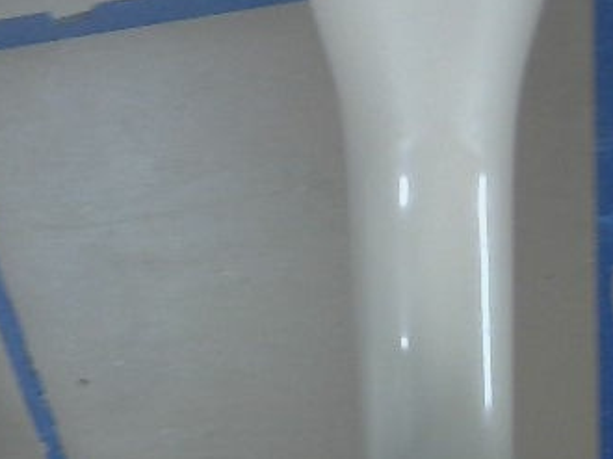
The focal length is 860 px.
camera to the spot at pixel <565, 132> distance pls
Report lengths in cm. 31 centimeters
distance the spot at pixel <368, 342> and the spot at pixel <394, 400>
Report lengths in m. 0.01 meters
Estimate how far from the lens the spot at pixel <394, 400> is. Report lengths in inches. 5 inches
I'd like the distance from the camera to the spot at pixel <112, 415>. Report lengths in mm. 378 millimeters
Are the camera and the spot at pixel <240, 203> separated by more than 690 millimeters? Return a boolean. False
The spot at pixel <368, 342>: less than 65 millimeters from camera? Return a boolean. False
